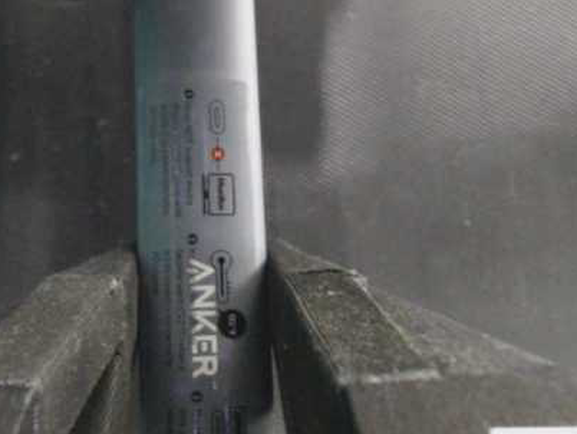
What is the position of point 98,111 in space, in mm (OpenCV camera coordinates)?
(-46, -26, 219)

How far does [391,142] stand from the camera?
0.740 ft

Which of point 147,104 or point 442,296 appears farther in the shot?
point 442,296

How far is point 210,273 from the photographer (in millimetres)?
155

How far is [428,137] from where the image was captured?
0.743 feet

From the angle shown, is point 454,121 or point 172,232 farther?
point 454,121

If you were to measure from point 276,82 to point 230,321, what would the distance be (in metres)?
0.09

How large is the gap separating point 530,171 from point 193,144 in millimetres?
104

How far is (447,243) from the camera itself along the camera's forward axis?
0.737ft

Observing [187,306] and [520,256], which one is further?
[520,256]

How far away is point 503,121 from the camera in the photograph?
0.749 feet

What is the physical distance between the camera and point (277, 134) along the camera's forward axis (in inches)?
8.77

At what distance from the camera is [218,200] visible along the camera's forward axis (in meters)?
0.16

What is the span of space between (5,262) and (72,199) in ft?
0.07

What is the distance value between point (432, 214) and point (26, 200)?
0.323 ft

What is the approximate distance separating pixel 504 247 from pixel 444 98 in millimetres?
39

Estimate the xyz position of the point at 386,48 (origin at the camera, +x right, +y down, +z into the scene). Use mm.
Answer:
(24, -42, 227)

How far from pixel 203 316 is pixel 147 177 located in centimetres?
2.6

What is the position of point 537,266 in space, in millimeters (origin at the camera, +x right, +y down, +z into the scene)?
(60, 12, 226)

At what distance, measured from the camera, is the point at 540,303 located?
225 millimetres

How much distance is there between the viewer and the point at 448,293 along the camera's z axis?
0.732 ft
